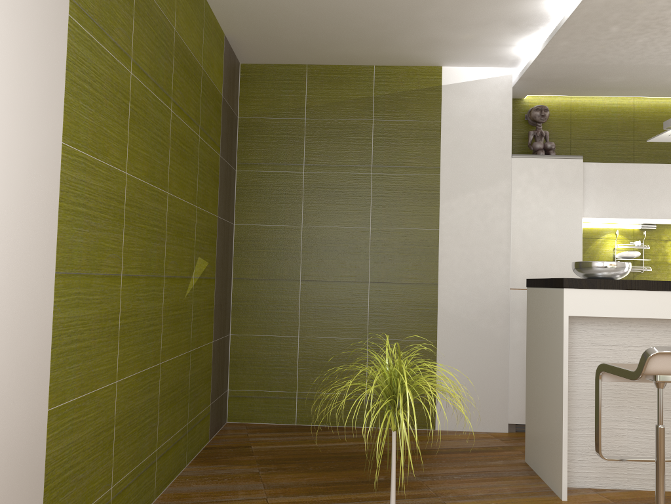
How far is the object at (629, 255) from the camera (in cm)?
471.6
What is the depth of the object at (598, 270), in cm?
334.6
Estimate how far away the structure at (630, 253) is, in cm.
474.9
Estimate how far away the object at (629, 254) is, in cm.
471.7
